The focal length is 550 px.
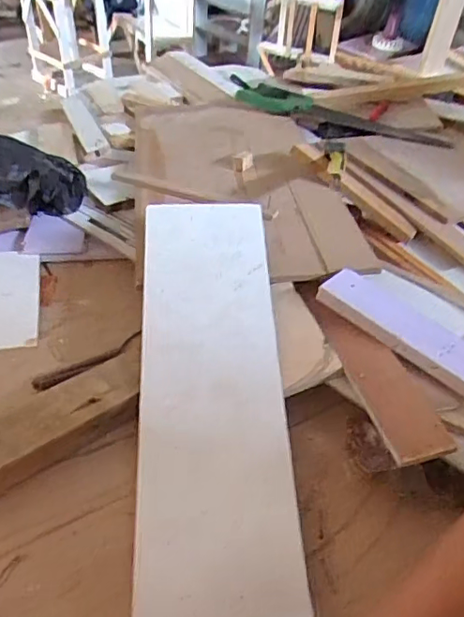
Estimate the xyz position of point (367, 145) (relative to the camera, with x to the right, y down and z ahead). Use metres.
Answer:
(0.265, -0.317, 1.077)

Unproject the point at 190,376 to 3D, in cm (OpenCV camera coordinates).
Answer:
(-4.3, 7.2, 57.1)

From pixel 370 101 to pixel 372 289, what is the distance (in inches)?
30.30

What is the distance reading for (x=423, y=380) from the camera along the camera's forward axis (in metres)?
0.584

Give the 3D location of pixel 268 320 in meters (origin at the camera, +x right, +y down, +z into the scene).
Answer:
(0.043, 0.014, 0.638)

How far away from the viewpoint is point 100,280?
75.6 cm

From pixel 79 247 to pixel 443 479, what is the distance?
0.565 meters

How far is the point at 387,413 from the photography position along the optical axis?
54.0 cm

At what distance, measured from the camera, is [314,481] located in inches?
22.01

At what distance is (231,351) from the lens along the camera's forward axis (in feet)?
1.977

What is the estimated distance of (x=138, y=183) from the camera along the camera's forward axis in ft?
2.767

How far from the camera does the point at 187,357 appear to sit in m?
0.586

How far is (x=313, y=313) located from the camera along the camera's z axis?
0.656m

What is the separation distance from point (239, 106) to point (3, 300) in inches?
25.73

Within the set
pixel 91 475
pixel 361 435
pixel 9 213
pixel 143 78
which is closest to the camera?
pixel 91 475

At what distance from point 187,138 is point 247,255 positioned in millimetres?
539

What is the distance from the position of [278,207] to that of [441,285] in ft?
0.839

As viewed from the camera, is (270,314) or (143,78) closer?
(270,314)

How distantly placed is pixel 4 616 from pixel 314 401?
1.199 ft

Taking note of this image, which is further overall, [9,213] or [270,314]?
[9,213]

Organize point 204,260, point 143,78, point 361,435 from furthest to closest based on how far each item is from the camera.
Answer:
point 143,78, point 204,260, point 361,435

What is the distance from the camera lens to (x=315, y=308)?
65.8 centimetres

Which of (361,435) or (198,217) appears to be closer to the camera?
(361,435)
